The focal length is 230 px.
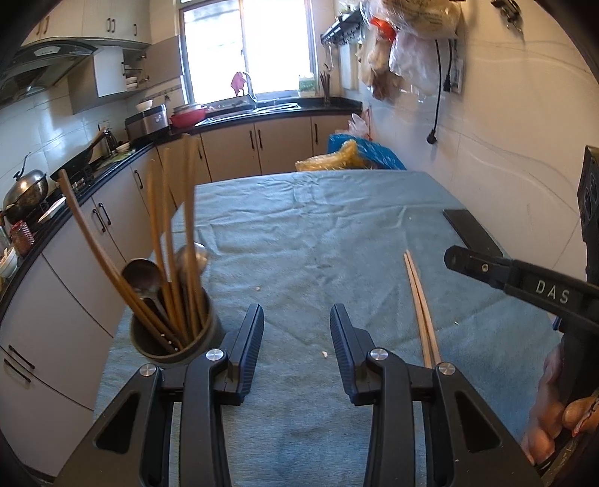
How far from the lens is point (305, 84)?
159.3 centimetres

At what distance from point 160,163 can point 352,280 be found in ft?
5.38

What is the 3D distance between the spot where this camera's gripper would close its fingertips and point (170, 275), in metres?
0.13

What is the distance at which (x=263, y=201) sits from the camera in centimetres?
50.0

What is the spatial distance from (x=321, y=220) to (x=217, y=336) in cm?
30.7

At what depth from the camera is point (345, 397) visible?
194 millimetres

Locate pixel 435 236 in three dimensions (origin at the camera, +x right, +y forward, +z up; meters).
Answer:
(0.259, 0.376, 0.026)

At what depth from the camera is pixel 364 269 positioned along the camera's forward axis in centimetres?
32.9

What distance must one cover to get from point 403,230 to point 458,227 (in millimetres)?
134

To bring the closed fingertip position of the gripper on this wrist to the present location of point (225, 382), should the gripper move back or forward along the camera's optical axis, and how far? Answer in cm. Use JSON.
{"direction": "back", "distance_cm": 6.2}

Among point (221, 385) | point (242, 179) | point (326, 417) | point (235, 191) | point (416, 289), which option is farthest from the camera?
point (242, 179)

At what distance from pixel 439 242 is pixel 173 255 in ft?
1.35

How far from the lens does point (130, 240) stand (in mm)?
1034

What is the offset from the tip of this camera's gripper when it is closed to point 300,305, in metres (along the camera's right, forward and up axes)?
(0.004, 0.157, -0.035)

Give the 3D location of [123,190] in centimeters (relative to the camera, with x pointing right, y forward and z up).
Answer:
(-95.2, 96.0, 33.2)

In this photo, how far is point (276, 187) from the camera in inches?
21.54

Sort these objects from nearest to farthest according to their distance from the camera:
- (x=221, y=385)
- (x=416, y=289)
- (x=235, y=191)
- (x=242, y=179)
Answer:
(x=221, y=385) → (x=416, y=289) → (x=235, y=191) → (x=242, y=179)

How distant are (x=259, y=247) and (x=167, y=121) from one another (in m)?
1.58

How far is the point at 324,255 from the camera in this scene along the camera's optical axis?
357mm

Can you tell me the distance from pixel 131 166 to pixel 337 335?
4.784ft

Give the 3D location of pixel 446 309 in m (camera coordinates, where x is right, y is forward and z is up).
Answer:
(0.203, 0.260, -0.080)

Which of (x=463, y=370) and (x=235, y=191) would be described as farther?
(x=235, y=191)

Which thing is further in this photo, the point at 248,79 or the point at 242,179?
the point at 248,79

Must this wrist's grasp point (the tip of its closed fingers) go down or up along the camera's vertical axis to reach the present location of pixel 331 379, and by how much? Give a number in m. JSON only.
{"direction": "down", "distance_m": 0.099}

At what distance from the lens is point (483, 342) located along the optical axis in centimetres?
20.9

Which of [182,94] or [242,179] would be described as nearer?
[242,179]

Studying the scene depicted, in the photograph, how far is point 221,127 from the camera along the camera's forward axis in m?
1.28
